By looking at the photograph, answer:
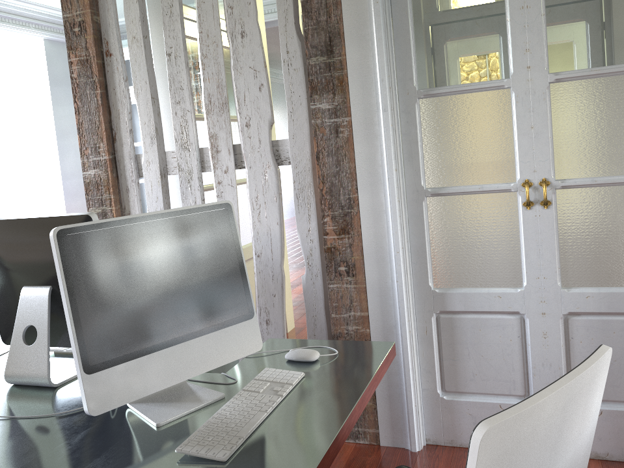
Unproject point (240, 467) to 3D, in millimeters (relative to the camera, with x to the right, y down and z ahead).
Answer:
(-139, 452, 1153)

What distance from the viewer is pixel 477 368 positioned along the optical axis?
2.47m

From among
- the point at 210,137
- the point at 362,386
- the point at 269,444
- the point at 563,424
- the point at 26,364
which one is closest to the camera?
the point at 563,424

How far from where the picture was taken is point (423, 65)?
2.34 meters

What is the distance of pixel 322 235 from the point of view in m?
2.61

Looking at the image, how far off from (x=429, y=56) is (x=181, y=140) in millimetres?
1237

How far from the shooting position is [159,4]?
3.00 metres

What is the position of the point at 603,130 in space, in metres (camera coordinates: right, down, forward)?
(1.10, -0.39, 2.15)

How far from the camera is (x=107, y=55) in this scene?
2.84 m

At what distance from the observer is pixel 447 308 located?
2.46 m

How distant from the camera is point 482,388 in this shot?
248cm

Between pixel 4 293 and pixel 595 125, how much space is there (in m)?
2.13

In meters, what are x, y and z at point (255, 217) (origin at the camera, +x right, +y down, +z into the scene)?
(-0.27, -0.08, 2.71)

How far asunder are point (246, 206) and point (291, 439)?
287 centimetres

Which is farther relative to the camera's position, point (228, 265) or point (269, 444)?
point (228, 265)

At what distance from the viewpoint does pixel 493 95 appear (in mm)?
2262

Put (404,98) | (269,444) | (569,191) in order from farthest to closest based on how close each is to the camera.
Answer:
(404,98), (569,191), (269,444)

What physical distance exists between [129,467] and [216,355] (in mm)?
357

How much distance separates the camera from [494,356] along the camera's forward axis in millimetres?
2437

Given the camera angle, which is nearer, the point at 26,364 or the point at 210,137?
the point at 26,364

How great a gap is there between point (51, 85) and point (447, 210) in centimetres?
524

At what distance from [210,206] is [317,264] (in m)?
1.16

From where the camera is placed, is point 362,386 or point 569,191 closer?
point 362,386
